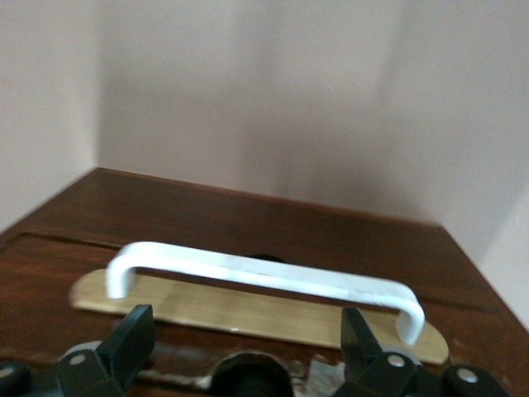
> distance from fingertips to the white loop handle?
6.2 cm.
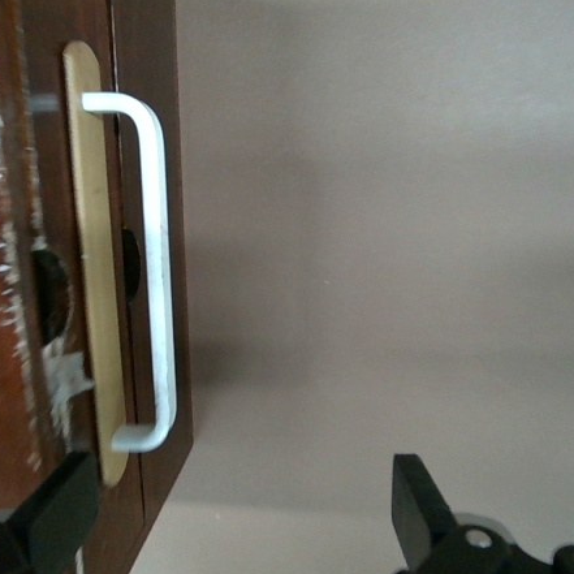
> distance from fingertips to the white loop handle?
9.9 cm.
